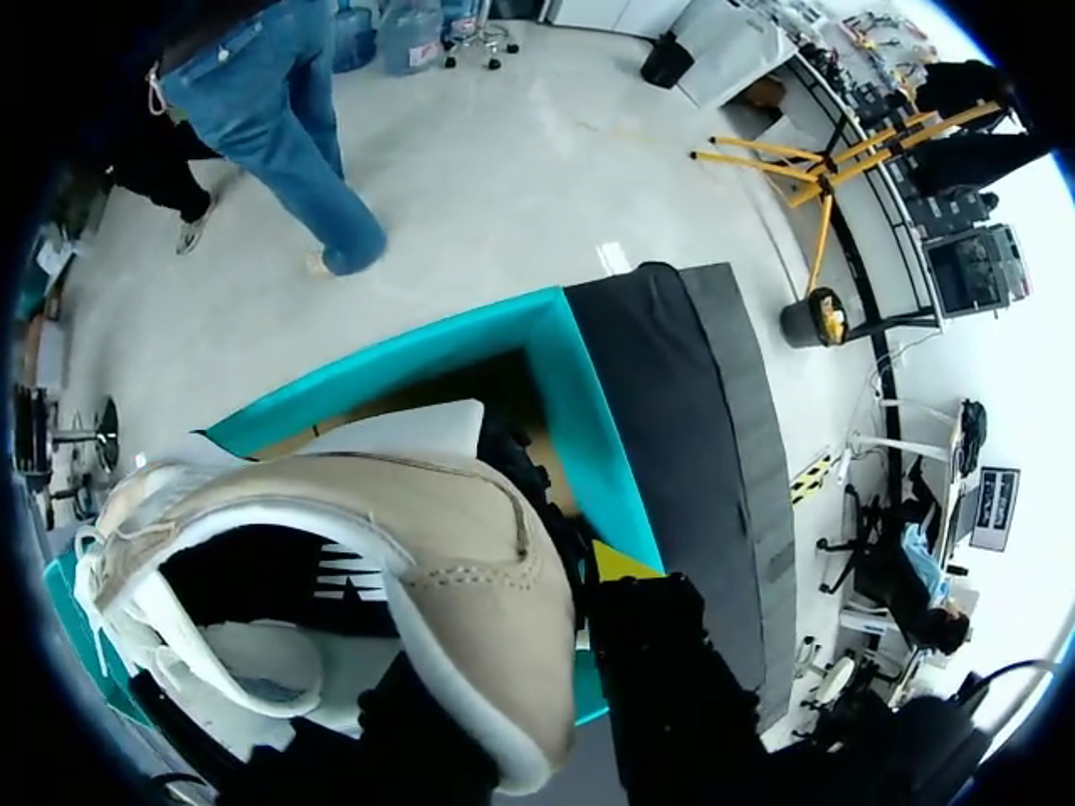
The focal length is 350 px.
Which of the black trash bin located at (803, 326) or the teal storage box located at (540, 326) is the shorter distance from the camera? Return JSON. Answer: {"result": "teal storage box"}
